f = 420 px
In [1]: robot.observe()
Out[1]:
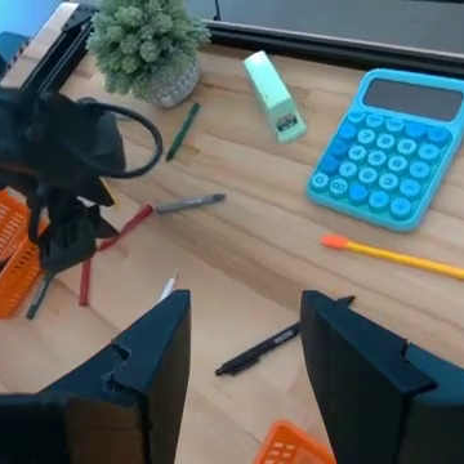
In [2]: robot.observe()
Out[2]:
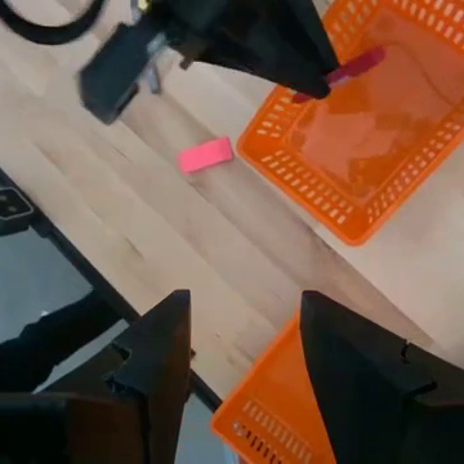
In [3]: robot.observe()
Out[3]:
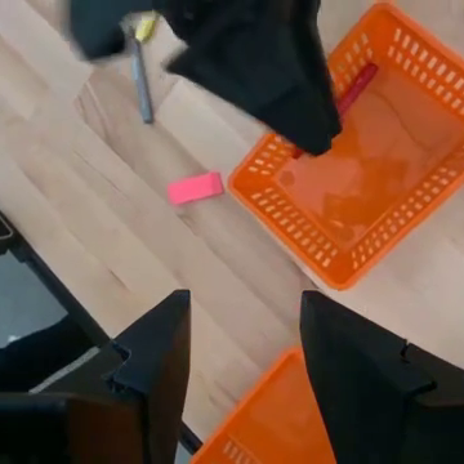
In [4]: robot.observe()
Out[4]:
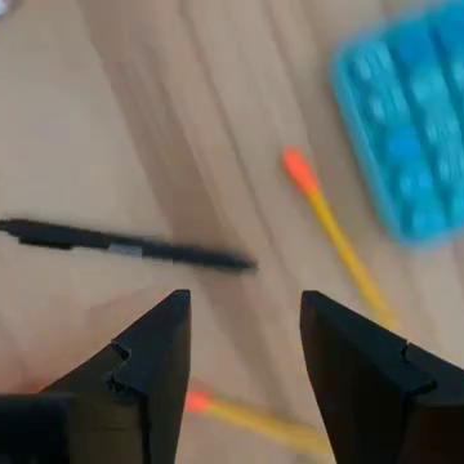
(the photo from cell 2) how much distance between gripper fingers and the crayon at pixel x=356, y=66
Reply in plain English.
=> The crayon at pixel x=356, y=66 lies roughly 26.2 centimetres from the fingertips.
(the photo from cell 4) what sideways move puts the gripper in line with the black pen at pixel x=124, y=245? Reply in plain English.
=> Compared with the fingertips, the black pen at pixel x=124, y=245 sits off to the side by 5.8 centimetres left.
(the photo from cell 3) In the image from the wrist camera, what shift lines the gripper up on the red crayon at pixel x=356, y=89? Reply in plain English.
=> In its own frame, the gripper should go toward the red crayon at pixel x=356, y=89 by 9.8 centimetres right and 4.9 centimetres up.
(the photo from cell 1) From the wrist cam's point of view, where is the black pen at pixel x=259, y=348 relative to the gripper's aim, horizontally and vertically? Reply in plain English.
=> Lining the jaws up with the black pen at pixel x=259, y=348 requires a translation of 3.5 centimetres right and 17.7 centimetres down.
